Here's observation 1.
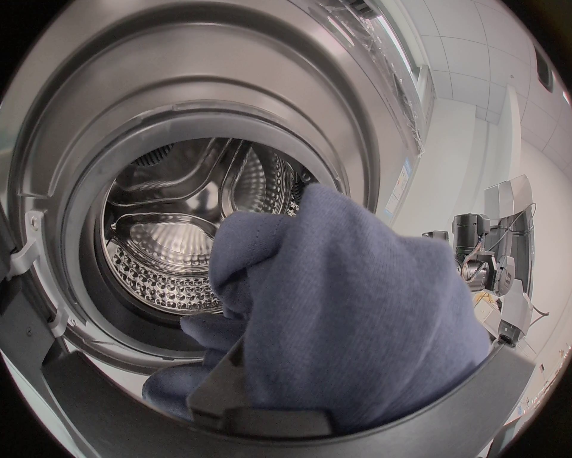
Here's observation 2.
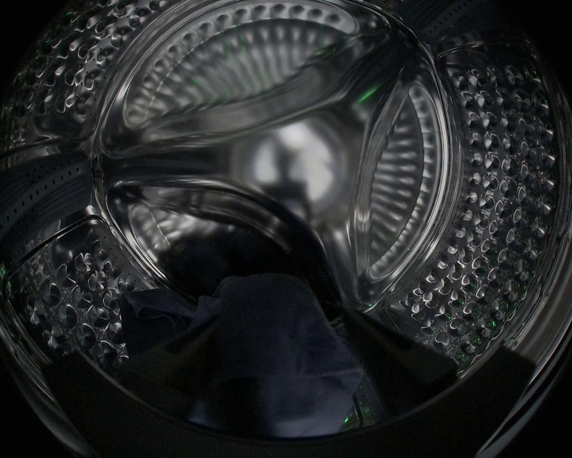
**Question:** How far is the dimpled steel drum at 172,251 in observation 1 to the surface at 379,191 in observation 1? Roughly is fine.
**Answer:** 492 mm

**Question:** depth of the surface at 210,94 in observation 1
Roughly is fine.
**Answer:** 69 mm

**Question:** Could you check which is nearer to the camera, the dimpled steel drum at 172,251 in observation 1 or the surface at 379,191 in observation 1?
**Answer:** the surface at 379,191 in observation 1

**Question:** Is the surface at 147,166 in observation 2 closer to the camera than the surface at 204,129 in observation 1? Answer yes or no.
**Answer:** no

